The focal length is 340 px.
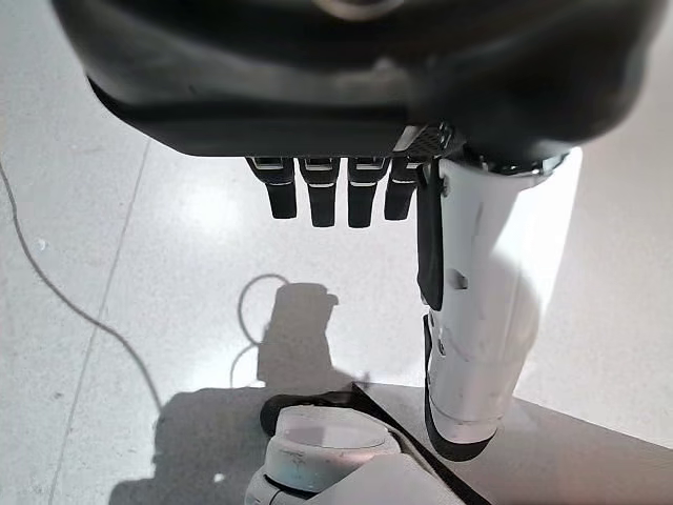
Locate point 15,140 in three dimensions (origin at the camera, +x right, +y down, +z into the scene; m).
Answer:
(-0.529, -0.170, 0.542)

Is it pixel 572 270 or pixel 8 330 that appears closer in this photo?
pixel 8 330

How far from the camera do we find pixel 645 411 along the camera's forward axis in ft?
1.84

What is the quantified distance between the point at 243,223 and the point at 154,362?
0.767ft

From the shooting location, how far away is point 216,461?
43.3 cm

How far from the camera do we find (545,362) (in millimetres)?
556

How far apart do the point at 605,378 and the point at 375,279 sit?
0.42m

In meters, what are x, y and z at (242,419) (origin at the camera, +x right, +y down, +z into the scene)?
(-0.137, 0.229, 0.454)

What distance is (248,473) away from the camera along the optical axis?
0.43 metres

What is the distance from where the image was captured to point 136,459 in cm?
42.4

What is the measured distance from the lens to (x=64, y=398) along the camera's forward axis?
437 mm

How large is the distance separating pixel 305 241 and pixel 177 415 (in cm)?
29.9

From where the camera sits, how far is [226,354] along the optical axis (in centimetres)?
47.9

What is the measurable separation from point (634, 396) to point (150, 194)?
0.86m

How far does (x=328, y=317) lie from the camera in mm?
524

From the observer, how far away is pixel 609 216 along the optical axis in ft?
2.26

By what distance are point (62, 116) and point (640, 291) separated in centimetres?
107.6

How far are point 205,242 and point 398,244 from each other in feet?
1.03

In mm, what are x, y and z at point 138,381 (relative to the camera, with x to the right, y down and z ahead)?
(-275, 178, 452)
